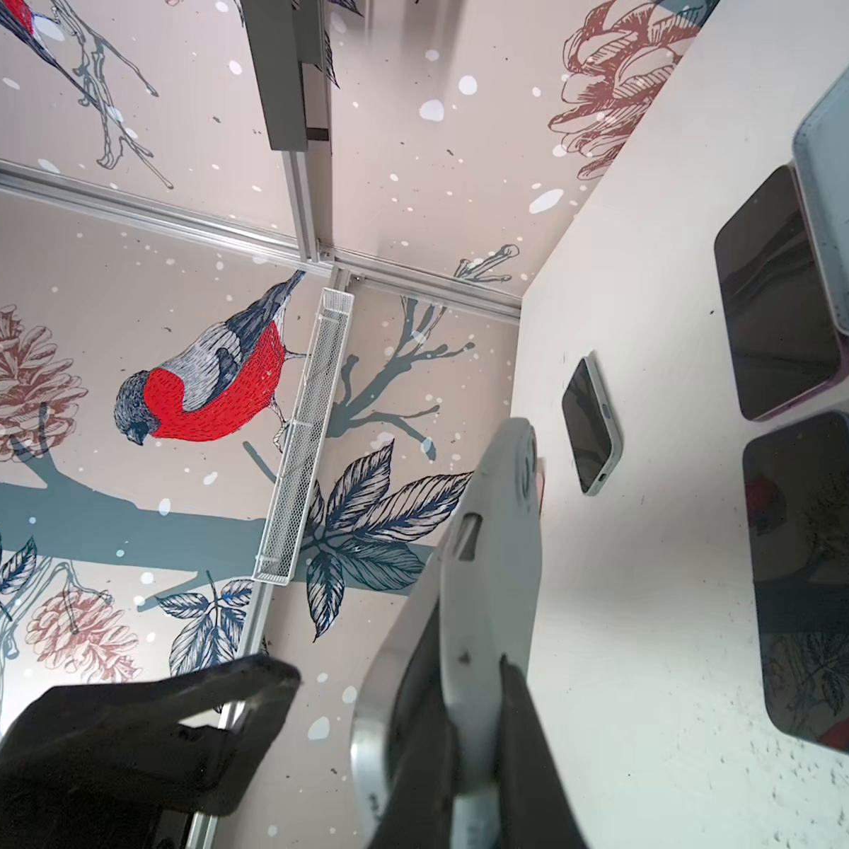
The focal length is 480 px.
Query: Let me know whether the black phone at pixel (787, 346) exceeds 4 centimetres in width.
Result: Yes
Query: What's the range from the camera to the black phone at pixel (787, 346) in centimetres? A rough figure will do.
Result: 28
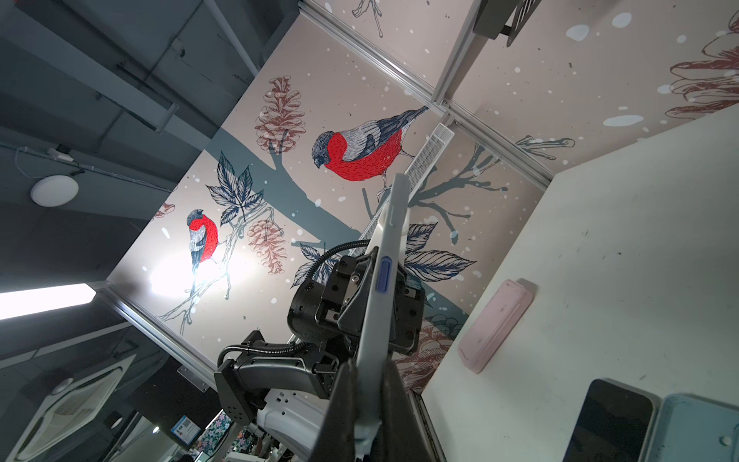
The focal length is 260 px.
Query: Let me know whether the pink case exceeds 3 centimetres in width.
Result: Yes
Query: What's the range from the camera to the pink case in centimetres? A rough figure will do.
Result: 55
